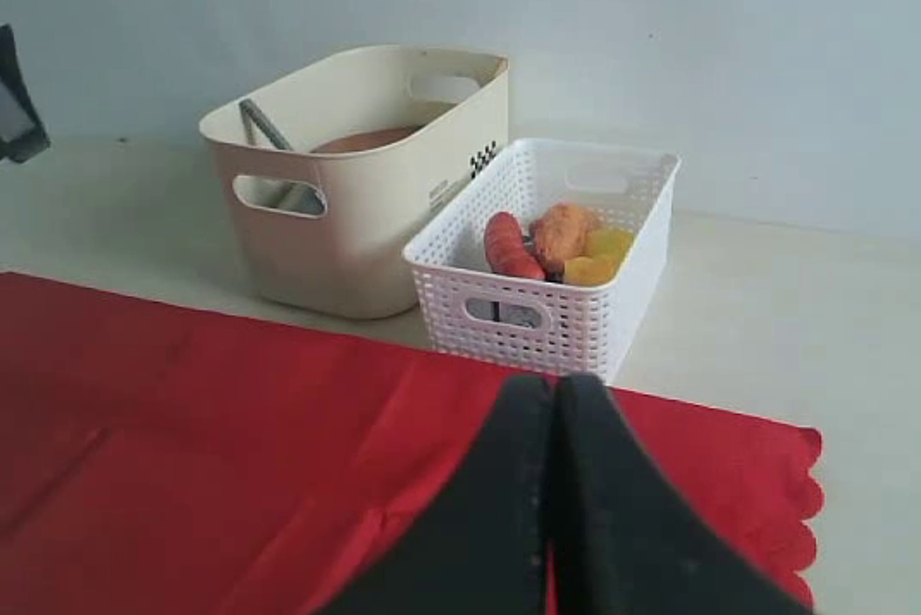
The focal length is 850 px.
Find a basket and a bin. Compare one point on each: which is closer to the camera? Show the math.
Basket: at (551, 312), depth ≈ 52.6 cm
Bin: at (364, 236), depth ≈ 60.3 cm
Depths: 52.6 < 60.3
Closer: basket
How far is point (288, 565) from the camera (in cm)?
44.3
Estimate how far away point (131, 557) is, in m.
0.45
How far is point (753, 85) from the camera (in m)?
0.70
